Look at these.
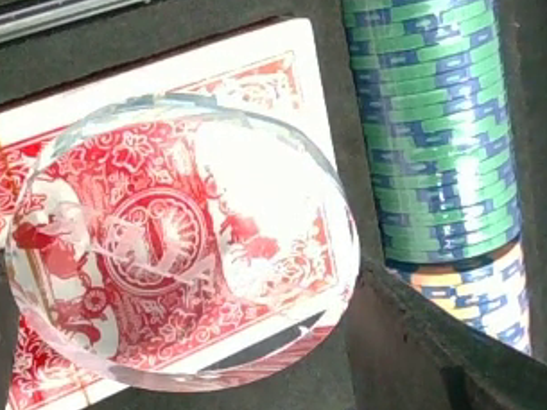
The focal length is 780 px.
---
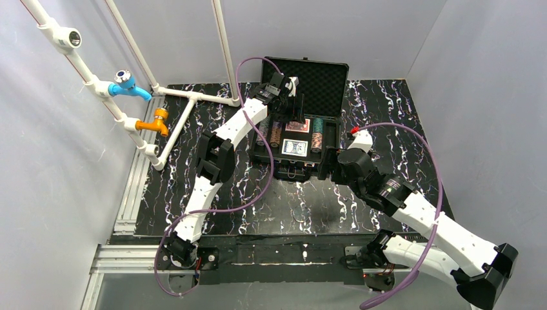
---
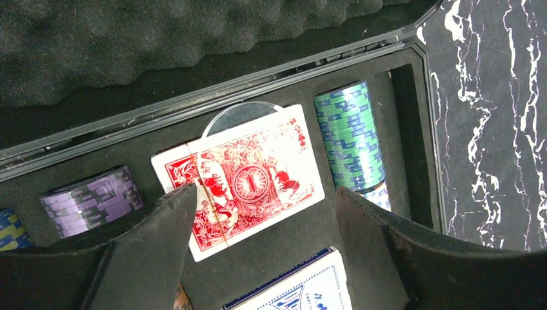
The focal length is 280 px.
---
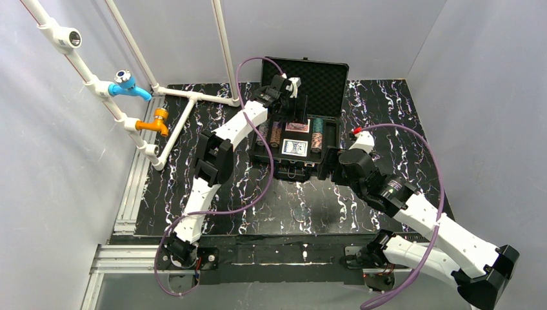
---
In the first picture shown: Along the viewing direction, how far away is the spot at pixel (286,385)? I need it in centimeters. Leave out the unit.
19.5
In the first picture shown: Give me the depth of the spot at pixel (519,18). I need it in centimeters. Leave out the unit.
23.7
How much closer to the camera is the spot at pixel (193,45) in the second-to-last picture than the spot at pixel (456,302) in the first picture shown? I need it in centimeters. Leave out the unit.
5.9
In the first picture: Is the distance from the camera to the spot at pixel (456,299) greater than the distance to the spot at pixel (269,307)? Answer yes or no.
Yes
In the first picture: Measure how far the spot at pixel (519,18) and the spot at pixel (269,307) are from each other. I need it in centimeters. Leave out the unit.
14.4
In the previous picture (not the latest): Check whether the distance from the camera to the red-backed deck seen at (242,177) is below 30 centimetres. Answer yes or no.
Yes
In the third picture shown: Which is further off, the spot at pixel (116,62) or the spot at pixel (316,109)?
spot at pixel (316,109)
